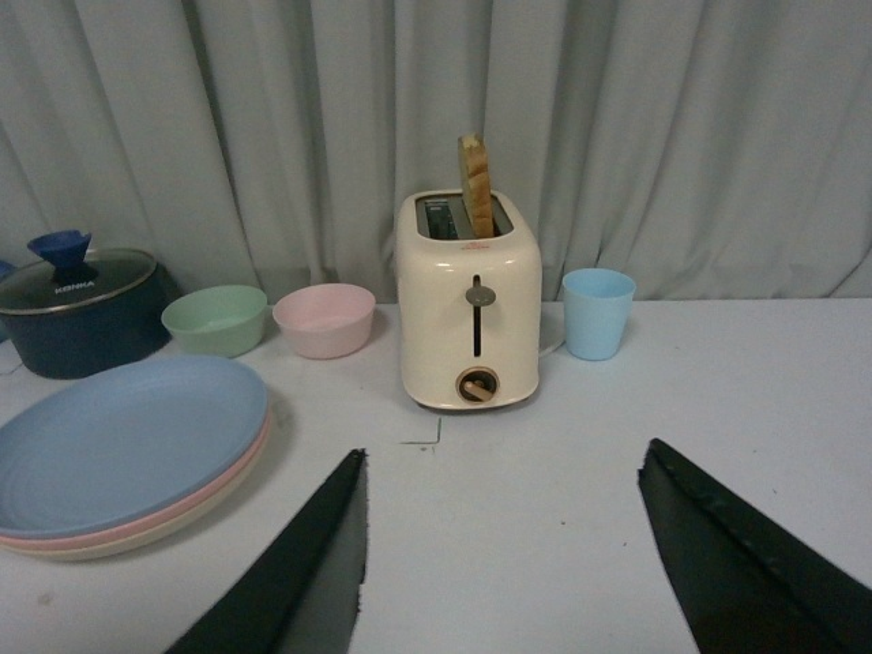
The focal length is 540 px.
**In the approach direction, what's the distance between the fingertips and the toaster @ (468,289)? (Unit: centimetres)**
33.4

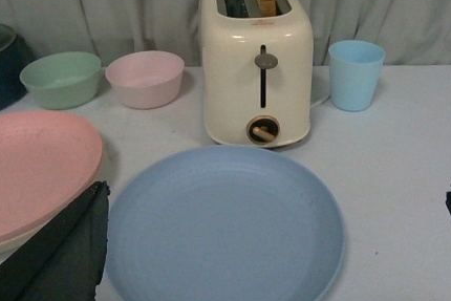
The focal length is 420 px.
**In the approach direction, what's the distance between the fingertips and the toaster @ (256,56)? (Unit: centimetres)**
33.2

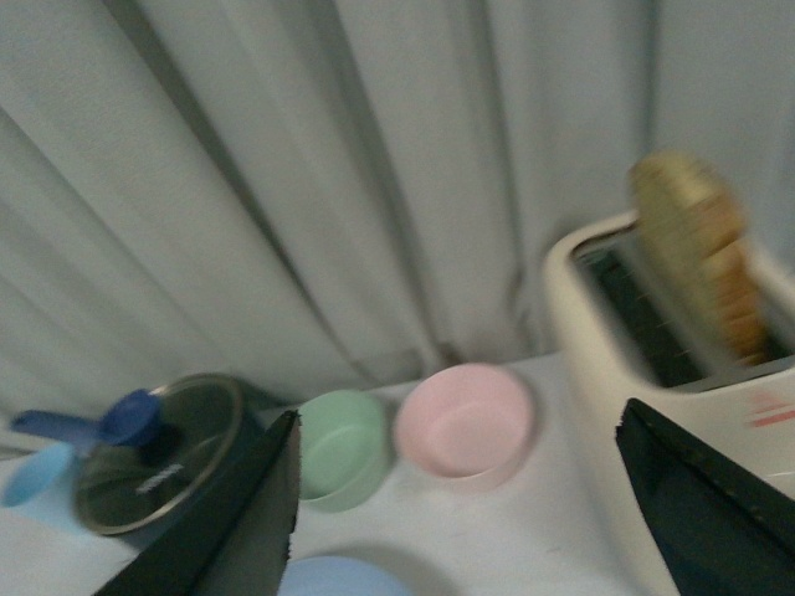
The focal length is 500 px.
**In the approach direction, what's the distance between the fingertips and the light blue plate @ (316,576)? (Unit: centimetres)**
14.1

